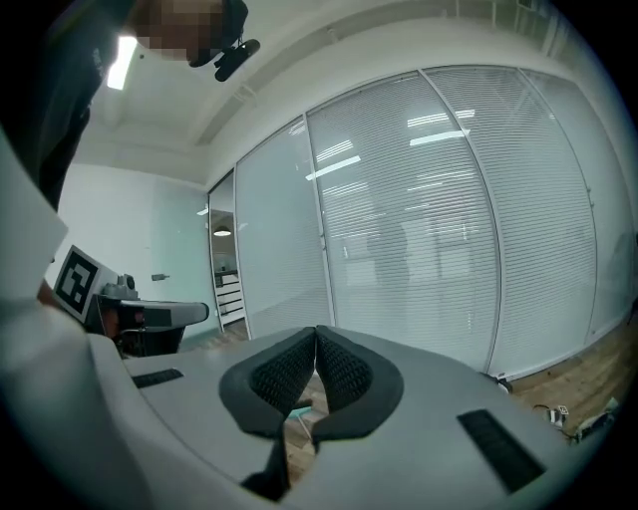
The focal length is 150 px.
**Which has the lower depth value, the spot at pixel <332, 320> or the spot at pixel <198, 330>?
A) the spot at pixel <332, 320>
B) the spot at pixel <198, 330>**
A)

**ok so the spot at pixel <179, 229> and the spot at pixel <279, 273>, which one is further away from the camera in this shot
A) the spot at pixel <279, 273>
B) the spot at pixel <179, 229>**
B)

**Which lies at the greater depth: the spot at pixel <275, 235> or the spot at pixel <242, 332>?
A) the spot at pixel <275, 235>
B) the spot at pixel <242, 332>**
B)

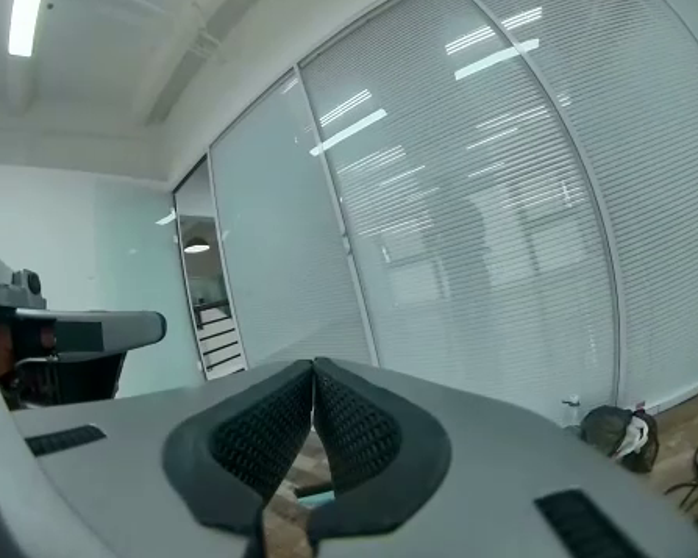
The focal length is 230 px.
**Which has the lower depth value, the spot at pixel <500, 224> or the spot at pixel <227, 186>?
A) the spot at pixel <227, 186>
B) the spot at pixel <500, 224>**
B)

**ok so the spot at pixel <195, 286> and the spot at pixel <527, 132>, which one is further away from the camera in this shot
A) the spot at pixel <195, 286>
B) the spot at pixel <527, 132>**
A)

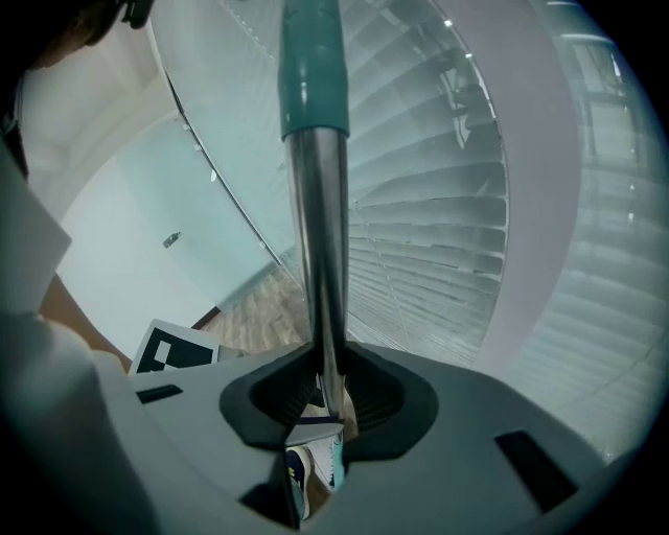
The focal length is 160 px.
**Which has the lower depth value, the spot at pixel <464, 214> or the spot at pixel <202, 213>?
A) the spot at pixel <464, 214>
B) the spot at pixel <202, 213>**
A)

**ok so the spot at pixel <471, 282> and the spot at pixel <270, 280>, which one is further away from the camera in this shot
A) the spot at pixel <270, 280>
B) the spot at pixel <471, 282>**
A)

